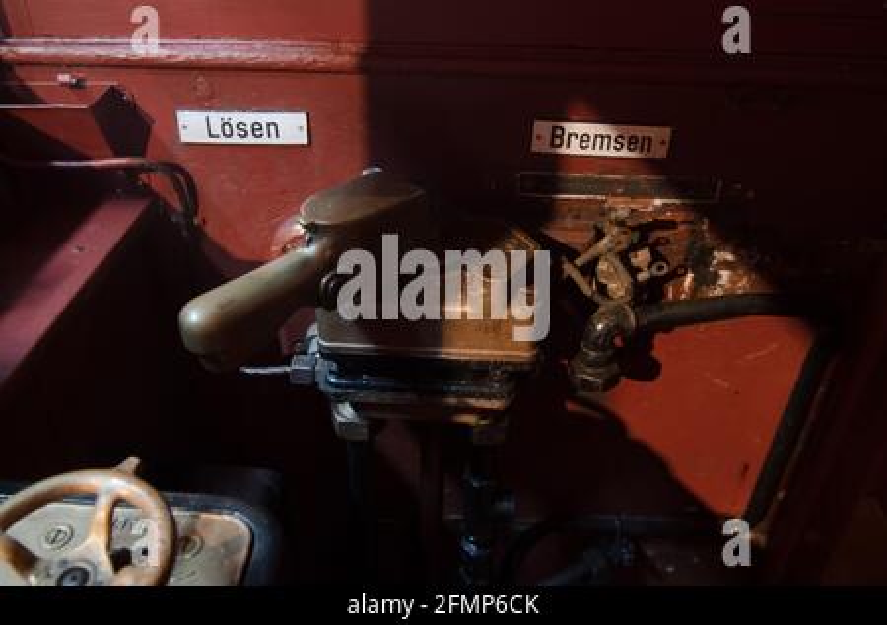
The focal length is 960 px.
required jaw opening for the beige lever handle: 48 mm.
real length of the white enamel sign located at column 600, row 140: 124 mm.
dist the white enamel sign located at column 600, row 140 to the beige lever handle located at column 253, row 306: 381 mm.
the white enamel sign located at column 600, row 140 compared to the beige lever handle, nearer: The beige lever handle.
